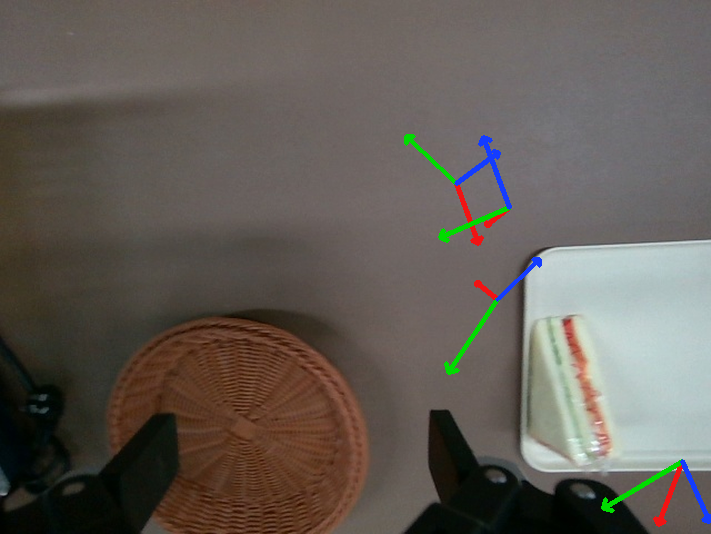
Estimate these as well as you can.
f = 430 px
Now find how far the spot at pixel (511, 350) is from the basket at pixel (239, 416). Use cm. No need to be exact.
32
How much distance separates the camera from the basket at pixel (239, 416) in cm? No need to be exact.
51
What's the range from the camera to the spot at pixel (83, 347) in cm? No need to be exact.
52
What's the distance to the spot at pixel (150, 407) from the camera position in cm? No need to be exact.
51
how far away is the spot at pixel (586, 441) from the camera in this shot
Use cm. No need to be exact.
40
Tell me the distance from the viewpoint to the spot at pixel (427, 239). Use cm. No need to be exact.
47
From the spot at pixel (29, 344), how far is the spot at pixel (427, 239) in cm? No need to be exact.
50
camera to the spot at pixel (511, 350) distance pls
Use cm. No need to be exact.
48
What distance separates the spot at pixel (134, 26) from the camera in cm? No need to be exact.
44
